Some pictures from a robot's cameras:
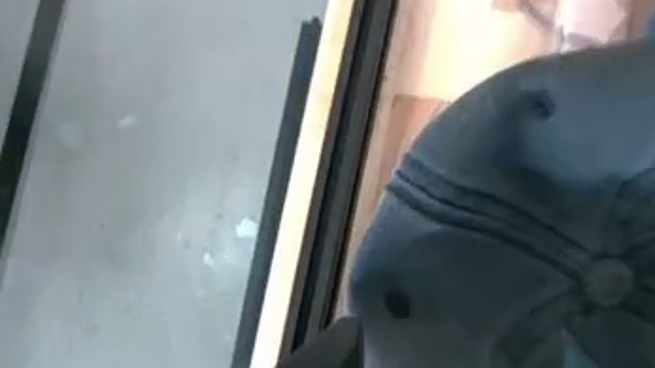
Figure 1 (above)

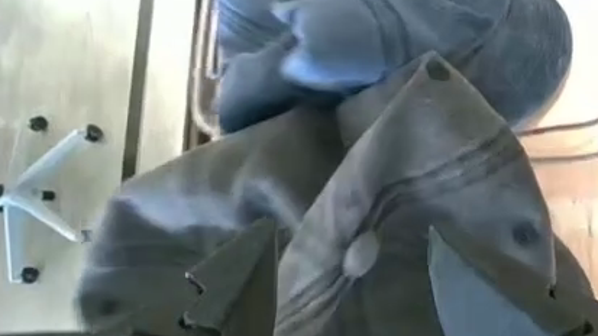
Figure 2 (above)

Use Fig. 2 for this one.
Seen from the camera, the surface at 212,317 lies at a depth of 2.5 inches.
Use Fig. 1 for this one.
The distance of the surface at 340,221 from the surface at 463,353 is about 6.7 inches.
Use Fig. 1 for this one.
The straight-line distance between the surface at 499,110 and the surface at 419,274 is 1.9 inches.
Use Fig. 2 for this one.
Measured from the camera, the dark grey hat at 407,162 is 7.2 inches away.
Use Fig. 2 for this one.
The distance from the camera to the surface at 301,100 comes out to 8.6 inches.
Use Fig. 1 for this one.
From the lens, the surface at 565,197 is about 6.2 inches away.
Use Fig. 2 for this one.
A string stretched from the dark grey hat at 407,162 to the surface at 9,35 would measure 102.1 inches.
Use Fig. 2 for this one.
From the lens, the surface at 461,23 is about 8.1 inches away.
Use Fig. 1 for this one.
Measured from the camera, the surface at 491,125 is 6.1 inches away.
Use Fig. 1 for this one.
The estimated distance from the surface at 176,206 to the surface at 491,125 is 49.1 inches.
